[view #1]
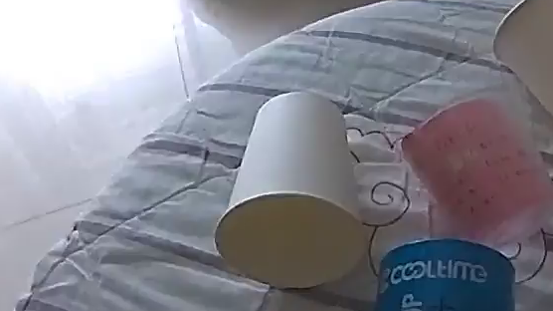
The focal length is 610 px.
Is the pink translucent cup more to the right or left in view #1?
right
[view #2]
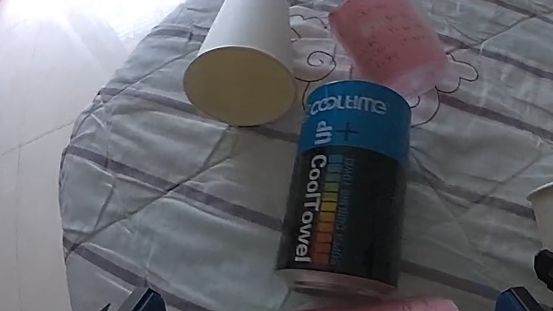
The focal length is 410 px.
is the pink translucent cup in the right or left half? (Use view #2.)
right
